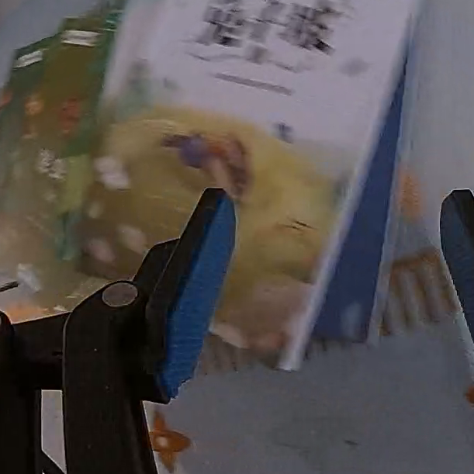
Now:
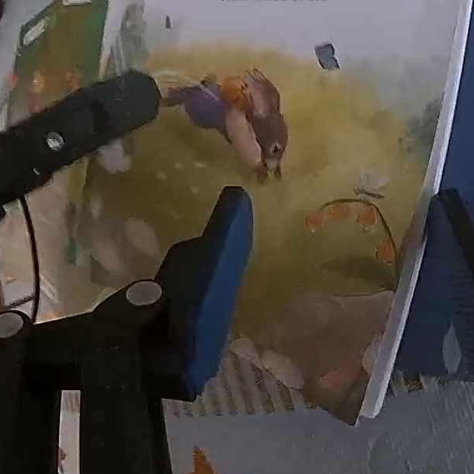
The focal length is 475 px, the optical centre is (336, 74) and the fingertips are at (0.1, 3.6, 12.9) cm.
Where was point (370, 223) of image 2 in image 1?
[301, 242]
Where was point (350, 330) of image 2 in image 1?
[280, 309]
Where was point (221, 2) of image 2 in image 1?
[211, 78]
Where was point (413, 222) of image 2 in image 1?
[328, 244]
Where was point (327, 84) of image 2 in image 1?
[283, 151]
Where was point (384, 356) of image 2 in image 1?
[305, 327]
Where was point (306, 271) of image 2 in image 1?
[255, 270]
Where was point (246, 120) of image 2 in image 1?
[224, 166]
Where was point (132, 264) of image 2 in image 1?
[121, 257]
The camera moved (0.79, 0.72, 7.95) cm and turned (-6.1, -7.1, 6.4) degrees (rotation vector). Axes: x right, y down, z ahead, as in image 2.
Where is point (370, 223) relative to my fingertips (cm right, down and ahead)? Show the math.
Same point in image 1: (301, 242)
Lens distortion: too large to triangulate
Depth ≈ 13.2 cm
Right of the camera ≈ 1.0 cm
Down from the camera ≈ 4.3 cm
Offset = (right, down, depth) - fingertips = (1.0, 4.3, 13.2) - (0.1, 3.6, 12.9) = (0.9, 0.7, 0.3) cm
Between the fingers? yes
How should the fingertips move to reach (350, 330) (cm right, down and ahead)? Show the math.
Same point in image 1: (280, 309)
Lens distortion: large, but it has little effect on this depth
With the camera's turn undone = (280, 309) rotated by (6.1, 7.1, -6.4) degrees = (363, 250)
Disparity in y = 250 - 330 = -80 px
Pixels from centre = 250 - 74 = 176 px
Depth = (focal length · move down - pixels from centre · move ahead) / disparity = (475 · 0.72 - 176 · 7.95) / (-80) = (342 - 1399.2) / (-80) = -1057.2 / (-80) = 13.2 cm
Right of the camera ≈ 0.4 cm
Down from the camera ≈ 7.9 cm
Offset = (right, down, depth) - fingertips = (0.4, 7.9, 13.2) - (0.1, 3.6, 12.9) = (0.3, 4.3, 0.3) cm
Between the fingers? no
